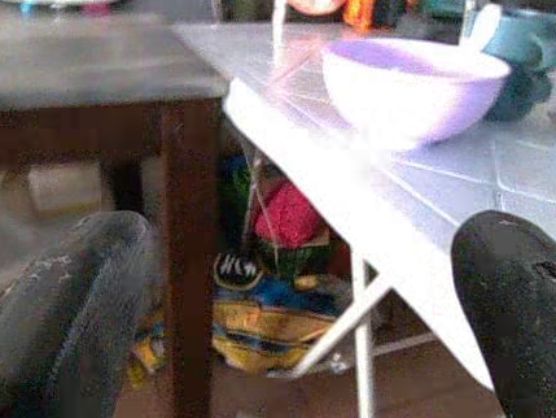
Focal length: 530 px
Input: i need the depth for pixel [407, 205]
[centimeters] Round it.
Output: approx. 33 cm
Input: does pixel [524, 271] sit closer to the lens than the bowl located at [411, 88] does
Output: yes
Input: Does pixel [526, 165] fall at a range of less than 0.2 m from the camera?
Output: no
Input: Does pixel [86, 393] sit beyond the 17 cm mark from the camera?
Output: no
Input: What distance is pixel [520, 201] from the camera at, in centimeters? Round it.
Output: approx. 35 cm
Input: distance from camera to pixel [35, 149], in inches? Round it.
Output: approx. 20 in
